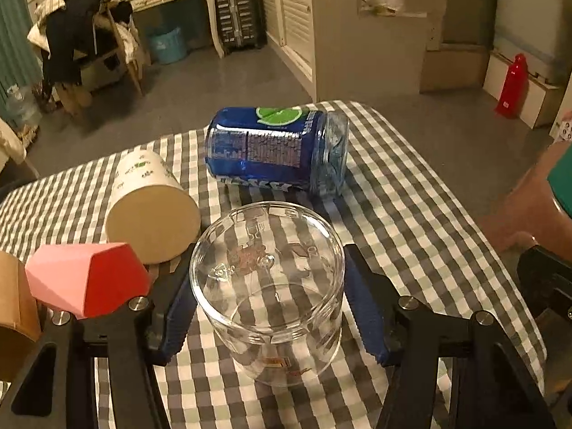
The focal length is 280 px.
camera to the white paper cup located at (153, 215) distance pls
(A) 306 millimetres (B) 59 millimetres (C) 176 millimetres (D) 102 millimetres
(C) 176 millimetres

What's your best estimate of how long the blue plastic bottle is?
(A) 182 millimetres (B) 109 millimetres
(B) 109 millimetres

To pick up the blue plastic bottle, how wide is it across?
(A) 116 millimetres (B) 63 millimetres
(B) 63 millimetres

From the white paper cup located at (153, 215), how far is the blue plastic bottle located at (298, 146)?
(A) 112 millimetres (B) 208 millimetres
(A) 112 millimetres

